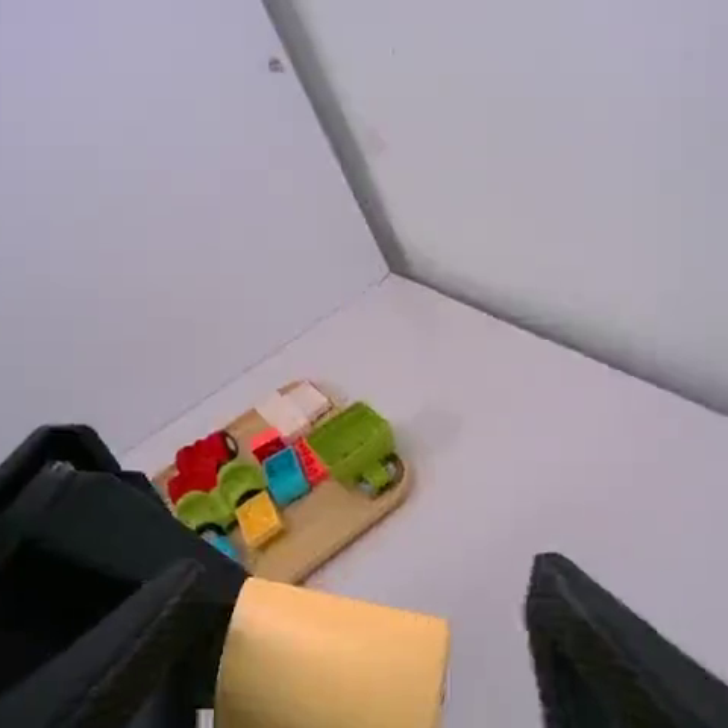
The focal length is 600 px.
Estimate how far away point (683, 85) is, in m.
0.332
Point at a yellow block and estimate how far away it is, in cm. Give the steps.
Position in the image: (332, 668)
Opposite edges: (224, 651), (446, 678)
Size in the image = √((446 - 224)² + (678 - 651)²) = 224 px
Actual size ≈ 3.2 cm
Distance = focal length · actual size / size in the image = 600 · 3.2 / 224 = 8.6 cm
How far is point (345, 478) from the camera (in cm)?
49.9
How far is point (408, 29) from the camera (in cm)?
52.0
